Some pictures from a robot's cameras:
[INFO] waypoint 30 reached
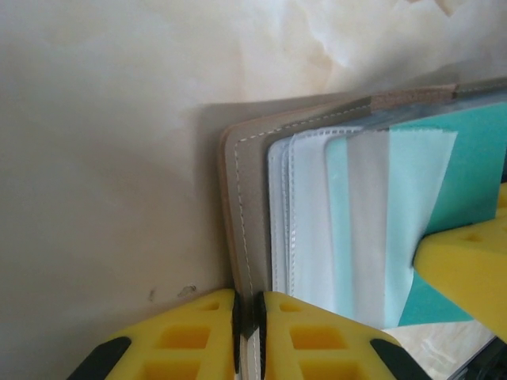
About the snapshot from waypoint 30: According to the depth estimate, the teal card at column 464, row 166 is 9.8 cm from the camera.
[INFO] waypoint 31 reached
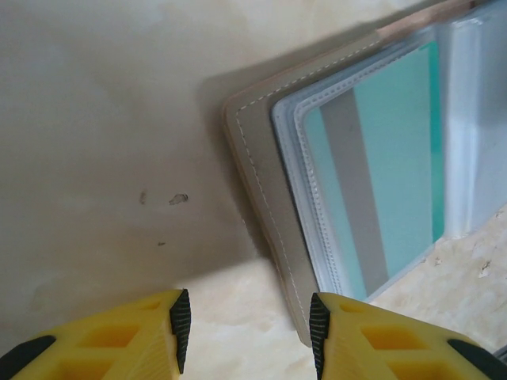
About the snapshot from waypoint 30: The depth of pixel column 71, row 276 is 6.6 cm.
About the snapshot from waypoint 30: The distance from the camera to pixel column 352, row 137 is 8.7 cm.
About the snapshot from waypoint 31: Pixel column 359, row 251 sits 11.6 cm from the camera.
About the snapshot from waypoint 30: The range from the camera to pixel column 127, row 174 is 6.6 cm.
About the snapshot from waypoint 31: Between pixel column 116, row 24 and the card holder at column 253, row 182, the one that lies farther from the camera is the card holder at column 253, row 182.
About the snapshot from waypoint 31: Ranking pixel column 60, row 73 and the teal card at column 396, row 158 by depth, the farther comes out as the teal card at column 396, row 158.
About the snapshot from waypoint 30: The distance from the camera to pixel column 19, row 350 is 6.5 cm.
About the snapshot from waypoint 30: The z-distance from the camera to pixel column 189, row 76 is 6.8 cm.
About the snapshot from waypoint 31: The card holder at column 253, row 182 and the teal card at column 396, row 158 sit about 5.4 cm from each other.
